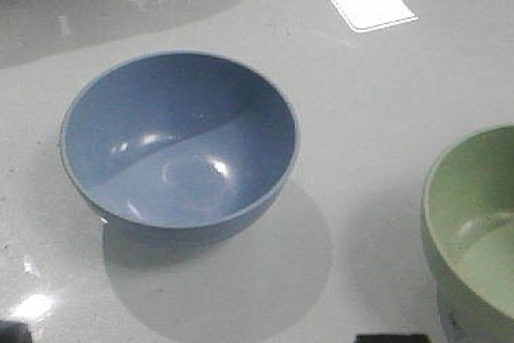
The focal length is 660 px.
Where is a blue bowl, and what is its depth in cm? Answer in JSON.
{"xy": [179, 141], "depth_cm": 43.2}
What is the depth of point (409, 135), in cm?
44.0
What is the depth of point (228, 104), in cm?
41.9
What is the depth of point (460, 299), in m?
0.323
